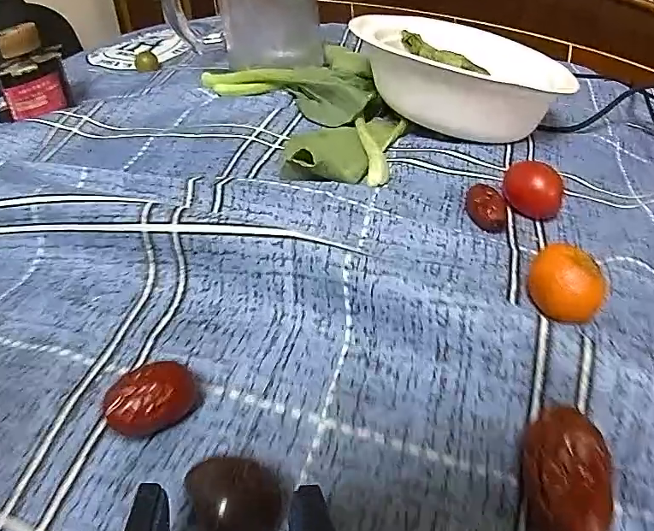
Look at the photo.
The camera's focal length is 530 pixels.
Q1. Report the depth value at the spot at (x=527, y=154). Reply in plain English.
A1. Somewhere near 12 inches.

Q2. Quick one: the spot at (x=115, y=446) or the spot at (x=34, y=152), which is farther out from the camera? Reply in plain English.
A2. The spot at (x=34, y=152) is further away.

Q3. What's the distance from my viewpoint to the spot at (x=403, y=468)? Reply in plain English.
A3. 6 inches, roughly.

